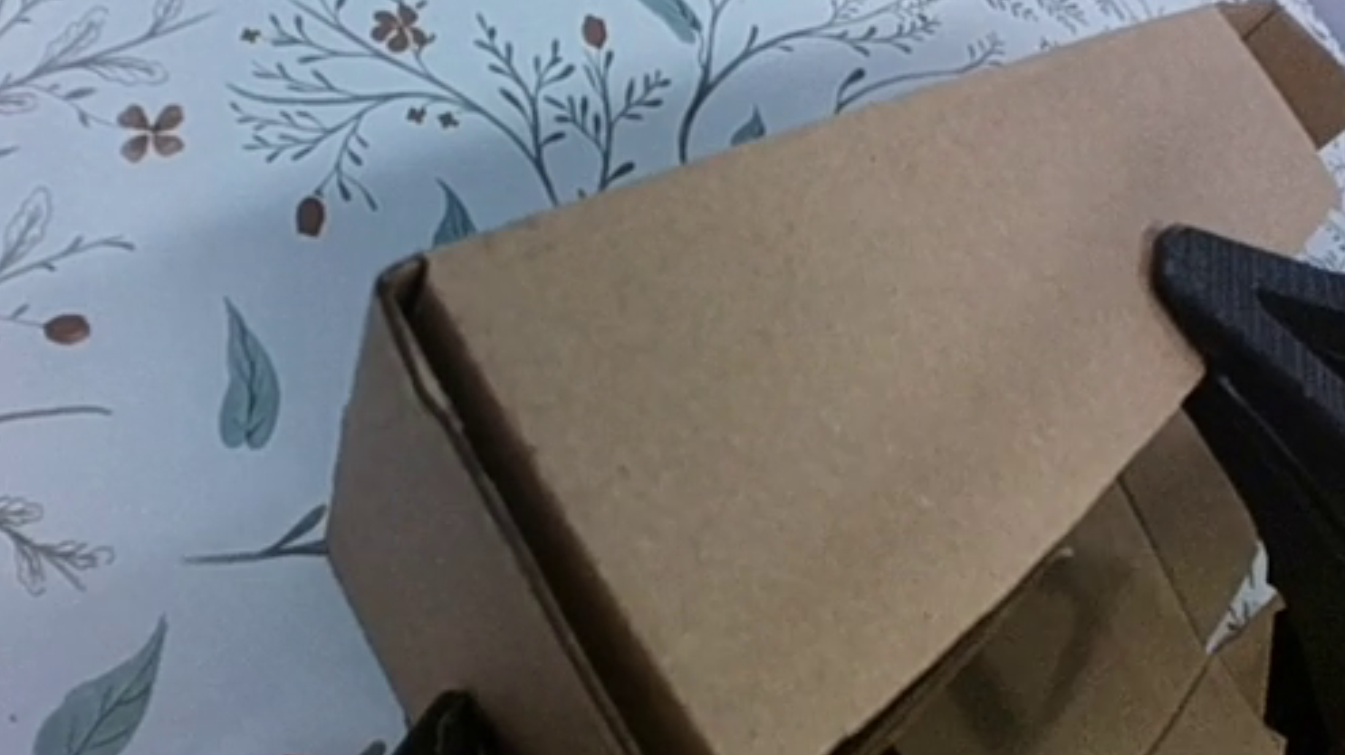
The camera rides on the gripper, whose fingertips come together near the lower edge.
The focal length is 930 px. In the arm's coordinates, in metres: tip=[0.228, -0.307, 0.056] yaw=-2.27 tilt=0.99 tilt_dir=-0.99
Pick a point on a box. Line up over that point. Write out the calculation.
Box: pixel (715, 449)
Spot straight below the gripper: (646, 739)
Gap right in the picture ≈ -0.009 m (as if seen from straight overhead; perspective puts the point's pixel right of the landing spot)
Gap up in the picture ≈ 0.023 m
Picture right, in the arm's axes = (cos(yaw), sin(yaw)) = (cos(-2.27), sin(-2.27)) = (-0.644, -0.765)
Picture up, in the arm's axes = (-sin(yaw), cos(yaw)) = (0.765, -0.644)
Move = gap right * picture right + gap up * picture up = -0.009 * (-0.644, -0.765) + 0.023 * (0.765, -0.644) = (0.023, -0.008) m
New position = tip + move = (0.228, -0.307) + (0.023, -0.008) = (0.251, -0.315) m
Distance to move = sqrt(0.023^2 + (-0.008)^2) = 0.024 m
Lined up already (within 0.02 m)? 0.024 >= 0.02, so no
